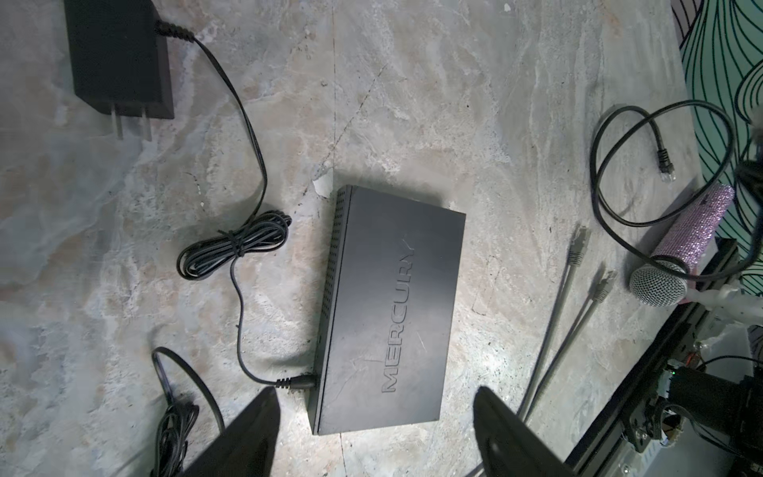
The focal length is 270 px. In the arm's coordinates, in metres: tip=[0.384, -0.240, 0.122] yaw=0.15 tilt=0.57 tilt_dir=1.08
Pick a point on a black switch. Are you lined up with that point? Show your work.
Black switch: at (388, 306)
Going straight down, the gripper lands at: (323, 323)
Gap right in the image ~ 0.046 m
Gap up in the image ~ 0.007 m
Image right, in the arm's axes = (cos(yaw), sin(yaw)) = (cos(0.15), sin(0.15)) = (0.989, 0.149)
Image up, in the arm's axes = (-sin(yaw), cos(yaw)) = (-0.149, 0.989)
Move = gap right * image right + gap up * image up = 0.046 * (0.989, 0.149) + 0.007 * (-0.149, 0.989) = (0.044, 0.014) m
Target = tip + move = (0.384, -0.240) + (0.044, 0.014) = (0.428, -0.226) m
Distance to move = sqrt(0.044**2 + 0.014**2) = 0.046 m
Lined up (within 0.02 m)? 0.046 >= 0.02, so no
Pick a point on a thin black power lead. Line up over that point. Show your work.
Thin black power lead: at (262, 164)
Going straight down, the gripper lands at: (323, 323)
Gap right in the image ~ -0.038 m
Gap up in the image ~ 0.101 m
Image right, in the arm's axes = (cos(yaw), sin(yaw)) = (cos(0.15), sin(0.15)) = (0.989, 0.149)
Image up, in the arm's axes = (-sin(yaw), cos(yaw)) = (-0.149, 0.989)
Move = gap right * image right + gap up * image up = -0.038 * (0.989, 0.149) + 0.101 * (-0.149, 0.989) = (-0.053, 0.094) m
Target = tip + move = (0.384, -0.240) + (-0.053, 0.094) = (0.331, -0.146) m
Distance to move = sqrt((-0.053)**2 + 0.094**2) = 0.108 m
Lined up to begin with (within 0.02 m)? 0.108 >= 0.02, so no
